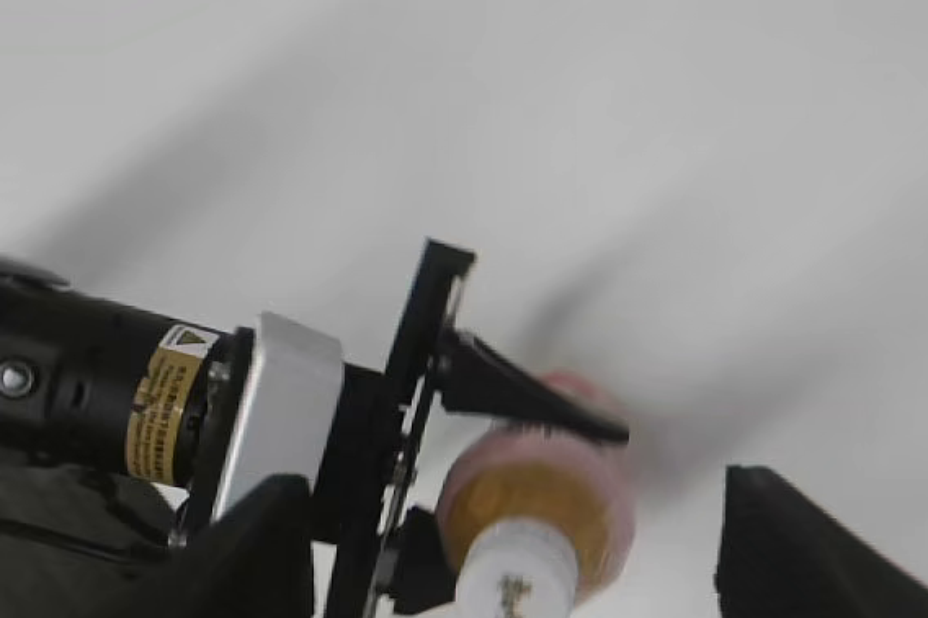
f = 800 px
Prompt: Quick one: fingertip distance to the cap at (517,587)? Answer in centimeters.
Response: 9.9

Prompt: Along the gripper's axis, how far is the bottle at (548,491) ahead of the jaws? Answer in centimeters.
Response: 11.9

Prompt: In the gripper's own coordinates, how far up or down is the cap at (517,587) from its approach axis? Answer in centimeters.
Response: 7.0 down

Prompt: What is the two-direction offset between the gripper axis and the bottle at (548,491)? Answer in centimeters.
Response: 1.1 right; 7.2 down

